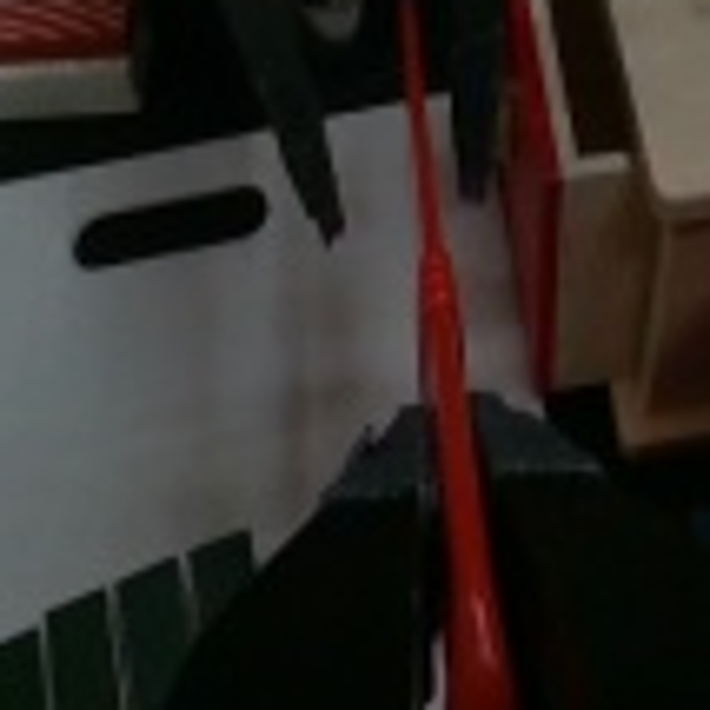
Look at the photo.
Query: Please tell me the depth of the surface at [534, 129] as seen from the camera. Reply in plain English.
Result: Depth: 35.4 cm.
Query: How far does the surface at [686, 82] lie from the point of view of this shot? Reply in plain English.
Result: Its depth is about 30.7 cm.
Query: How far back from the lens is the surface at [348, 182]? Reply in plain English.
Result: About 43.4 cm.
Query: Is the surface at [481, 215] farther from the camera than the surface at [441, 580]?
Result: Yes.
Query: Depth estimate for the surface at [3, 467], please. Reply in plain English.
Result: I'd estimate 39.4 cm.
